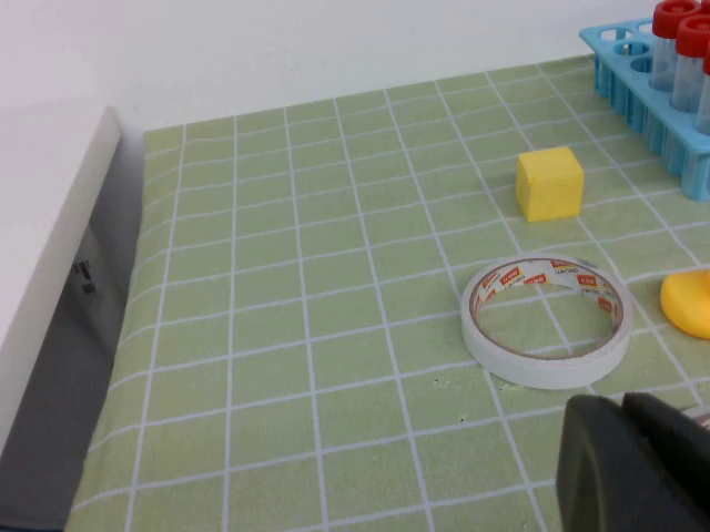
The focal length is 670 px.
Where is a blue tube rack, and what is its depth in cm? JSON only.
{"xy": [634, 99], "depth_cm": 56.0}
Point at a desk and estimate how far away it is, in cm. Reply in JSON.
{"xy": [312, 333], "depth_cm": 43.8}
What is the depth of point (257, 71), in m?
0.673
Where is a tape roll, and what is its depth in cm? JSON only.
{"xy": [544, 359], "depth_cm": 37.1}
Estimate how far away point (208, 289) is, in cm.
48.8
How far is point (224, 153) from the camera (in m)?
0.642
